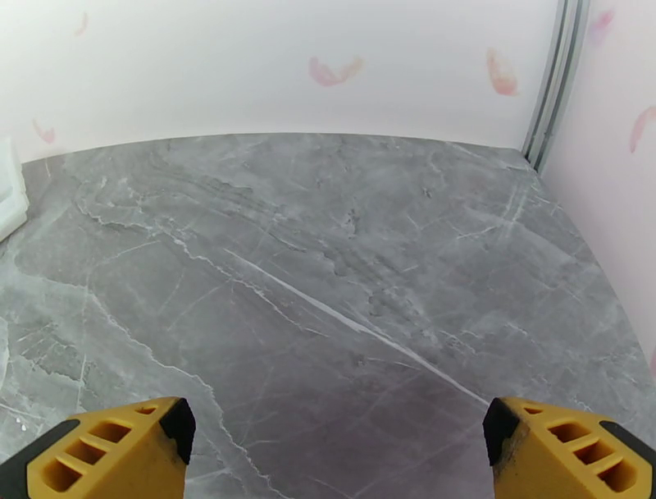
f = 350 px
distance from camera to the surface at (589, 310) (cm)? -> 22.7
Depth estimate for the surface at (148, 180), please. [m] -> 0.323
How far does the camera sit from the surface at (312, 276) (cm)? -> 24.3
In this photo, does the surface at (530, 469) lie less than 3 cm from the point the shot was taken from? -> no
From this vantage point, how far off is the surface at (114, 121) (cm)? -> 38.8
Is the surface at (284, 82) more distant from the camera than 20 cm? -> yes
